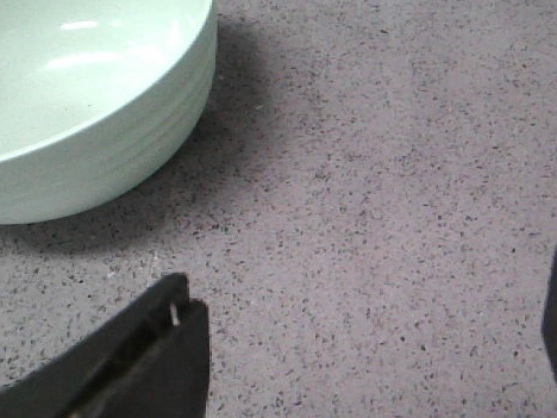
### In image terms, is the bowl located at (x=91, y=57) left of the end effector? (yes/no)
Yes.

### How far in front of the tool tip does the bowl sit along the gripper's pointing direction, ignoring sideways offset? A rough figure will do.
28 cm or so.

